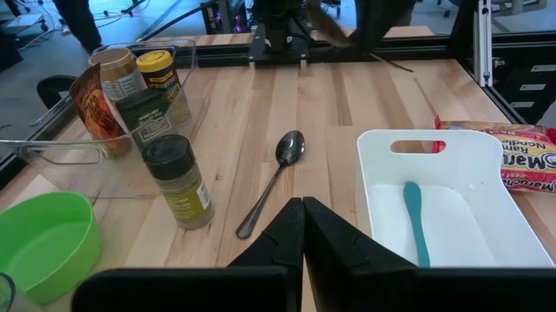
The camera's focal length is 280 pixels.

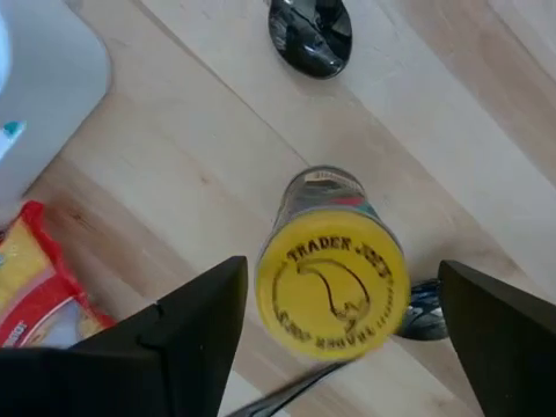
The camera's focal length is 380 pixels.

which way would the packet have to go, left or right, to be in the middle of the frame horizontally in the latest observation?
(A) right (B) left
A
